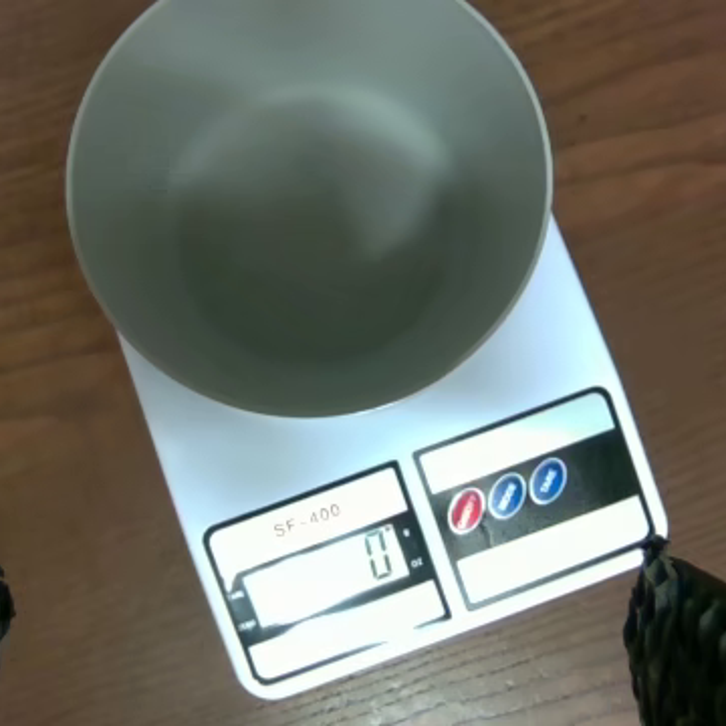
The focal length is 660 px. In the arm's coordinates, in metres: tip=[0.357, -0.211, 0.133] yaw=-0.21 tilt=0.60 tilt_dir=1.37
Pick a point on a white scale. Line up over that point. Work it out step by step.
White scale: pixel (390, 523)
Where the gripper would land: (319, 520)
Error right in the image ~ 0.024 m
Error up in the image ~ -0.001 m
Image right, in the arm's axes = (cos(yaw), sin(yaw)) = (cos(-0.21), sin(-0.21)) = (0.978, -0.208)
Image up, in the arm's axes = (-sin(yaw), cos(yaw)) = (0.208, 0.978)
Move = error right * image right + error up * image up = 0.024 * (0.978, -0.208) + (-0.001) * (0.208, 0.978) = (0.023, -0.006) m
Goal = tip + move = (0.357, -0.211) + (0.023, -0.006) = (0.380, -0.217) m
Length of the move = sqrt(0.023**2 + (-0.006)**2) = 0.024 m
Lined up already (within 0.02 m)? 0.024 >= 0.02, so no
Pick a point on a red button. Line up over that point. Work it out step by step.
Red button: pixel (466, 503)
Where the gripper would land: (319, 520)
Error right in the image ~ 0.049 m
Error up in the image ~ 0.006 m
Image right, in the arm's axes = (cos(yaw), sin(yaw)) = (cos(-0.21), sin(-0.21)) = (0.978, -0.208)
Image up, in the arm's axes = (-sin(yaw), cos(yaw)) = (0.208, 0.978)
Move = error right * image right + error up * image up = 0.049 * (0.978, -0.208) + 0.006 * (0.208, 0.978) = (0.049, -0.004) m
Goal = tip + move = (0.357, -0.211) + (0.049, -0.004) = (0.406, -0.215) m
Length of the move = sqrt(0.049**2 + (-0.004)**2) = 0.049 m
Lined up already (within 0.02 m)? 0.049 >= 0.02, so no
